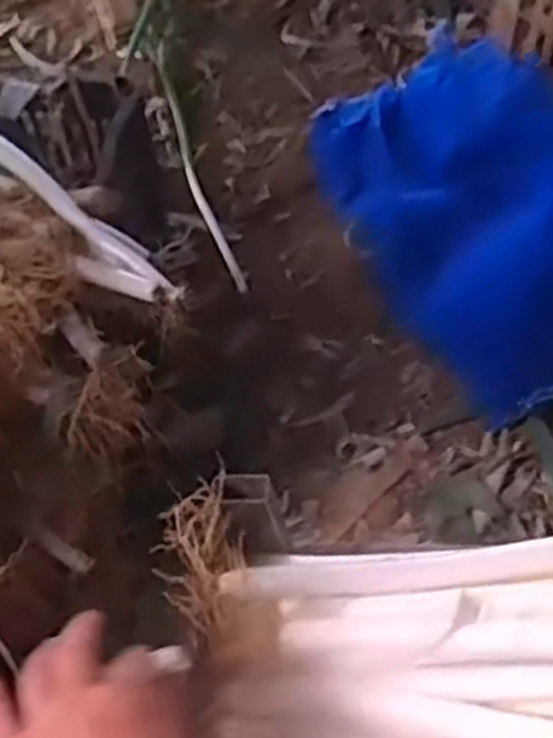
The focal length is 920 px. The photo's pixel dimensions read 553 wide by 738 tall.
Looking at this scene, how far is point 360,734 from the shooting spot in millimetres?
542

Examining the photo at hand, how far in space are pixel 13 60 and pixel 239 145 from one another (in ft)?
1.42

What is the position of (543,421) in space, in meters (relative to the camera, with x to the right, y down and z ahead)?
(0.299, 0.060, 1.031)

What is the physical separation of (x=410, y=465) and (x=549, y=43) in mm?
601

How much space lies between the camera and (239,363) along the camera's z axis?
108.8cm

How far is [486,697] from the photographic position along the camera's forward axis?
532mm

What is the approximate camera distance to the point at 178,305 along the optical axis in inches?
31.48

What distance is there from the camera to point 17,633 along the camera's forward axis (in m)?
0.69

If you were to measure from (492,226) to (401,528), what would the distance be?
410 mm

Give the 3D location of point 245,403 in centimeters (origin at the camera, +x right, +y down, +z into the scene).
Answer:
(-3.7, 4.1, 107.2)

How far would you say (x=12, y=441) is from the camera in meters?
0.77

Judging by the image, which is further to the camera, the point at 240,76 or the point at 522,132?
the point at 240,76

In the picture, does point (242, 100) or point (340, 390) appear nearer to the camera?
point (340, 390)

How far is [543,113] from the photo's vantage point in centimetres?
113.6

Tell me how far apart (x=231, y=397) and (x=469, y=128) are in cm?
46.3

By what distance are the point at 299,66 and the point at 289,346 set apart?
558 millimetres

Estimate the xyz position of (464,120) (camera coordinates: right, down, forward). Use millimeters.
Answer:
(239, -314, 1198)

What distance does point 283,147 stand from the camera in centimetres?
134.3

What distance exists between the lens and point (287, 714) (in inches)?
21.75

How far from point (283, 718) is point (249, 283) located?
0.72m

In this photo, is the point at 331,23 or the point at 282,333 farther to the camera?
the point at 331,23
